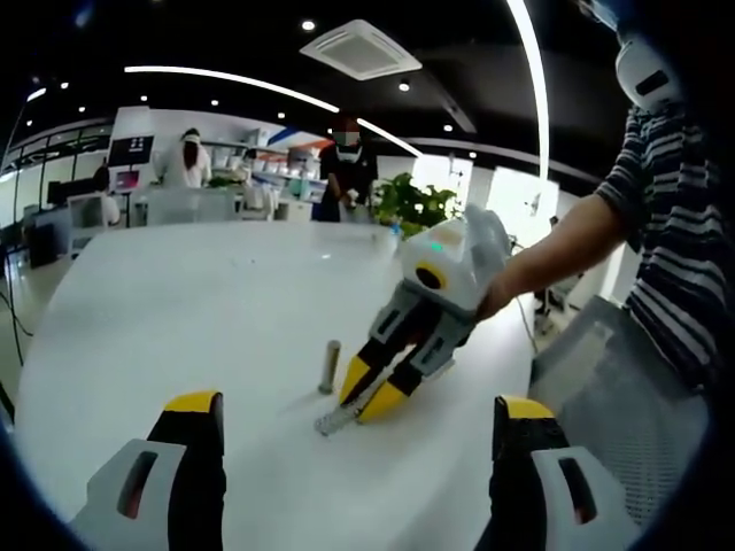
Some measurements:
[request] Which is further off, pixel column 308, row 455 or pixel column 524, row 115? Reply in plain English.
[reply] Pixel column 524, row 115, by depth.
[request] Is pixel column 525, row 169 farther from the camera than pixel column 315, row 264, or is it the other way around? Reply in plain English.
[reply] Pixel column 525, row 169, I'd say.
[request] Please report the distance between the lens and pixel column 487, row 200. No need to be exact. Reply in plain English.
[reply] The camera is 449 centimetres from pixel column 487, row 200.
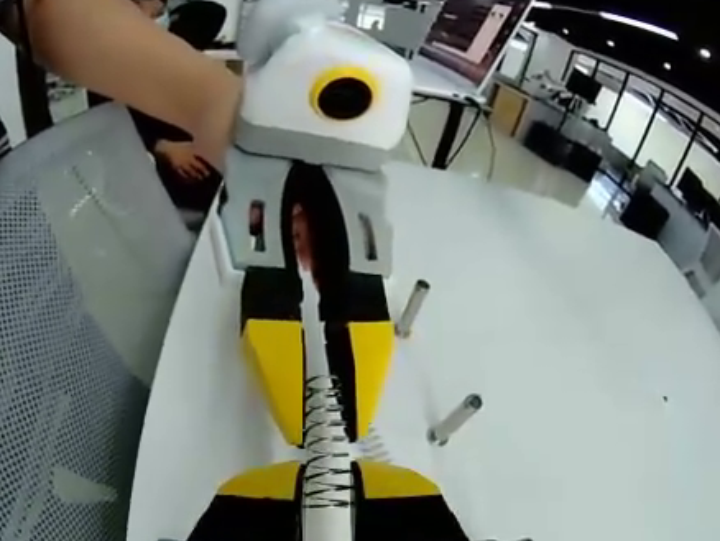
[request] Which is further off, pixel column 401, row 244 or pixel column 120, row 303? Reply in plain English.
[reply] Pixel column 401, row 244, by depth.
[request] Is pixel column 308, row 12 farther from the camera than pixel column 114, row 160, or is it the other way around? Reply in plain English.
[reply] Pixel column 114, row 160, I'd say.
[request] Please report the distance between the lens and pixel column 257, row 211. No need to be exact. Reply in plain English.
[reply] The camera is 15 centimetres from pixel column 257, row 211.
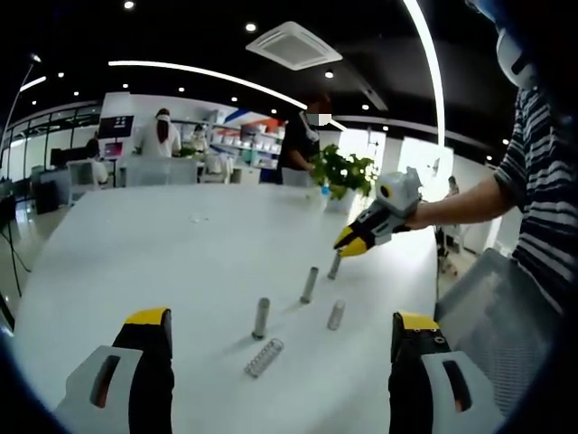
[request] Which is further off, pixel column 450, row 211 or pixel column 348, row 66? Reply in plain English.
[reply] Pixel column 348, row 66, by depth.
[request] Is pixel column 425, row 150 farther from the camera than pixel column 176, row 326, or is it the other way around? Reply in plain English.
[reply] Pixel column 425, row 150, I'd say.
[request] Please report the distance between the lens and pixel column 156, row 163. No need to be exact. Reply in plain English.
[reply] The camera is 88 centimetres from pixel column 156, row 163.
